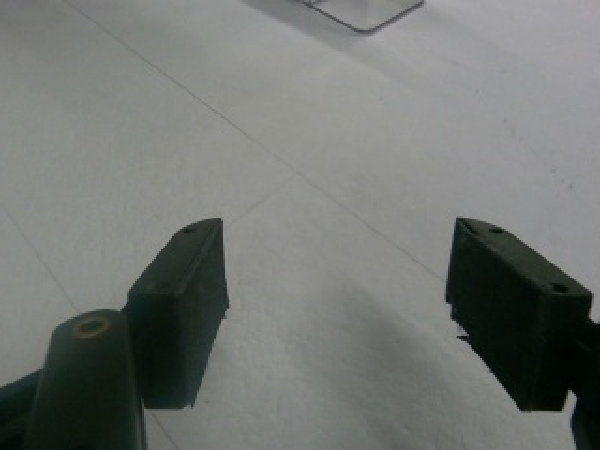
[request] What is the distance between the camera and the spot at pixel x=267, y=107 in m? Roughly is fine.
[reply] around 0.19 m
[request] Could you work out the distance between the spot at pixel x=315, y=310 and the spot at pixel x=267, y=107 in m? Roughly is fine.
[reply] around 0.10 m
[request] Distance of the spot at pixel x=246, y=30 from the lens in m? Roughly is fine.
[reply] around 0.23 m
[request] What's the camera depth reading for the spot at pixel x=315, y=310 in m? Roughly is fine.
[reply] around 0.13 m
[request] Please tell me the depth of the spot at pixel x=75, y=119 as seen from the camera. I need it in m. Roughly is fine.
[reply] around 0.19 m
[request] the camera and the spot at pixel x=158, y=96 less than 0.5 m apart?
[reply] yes
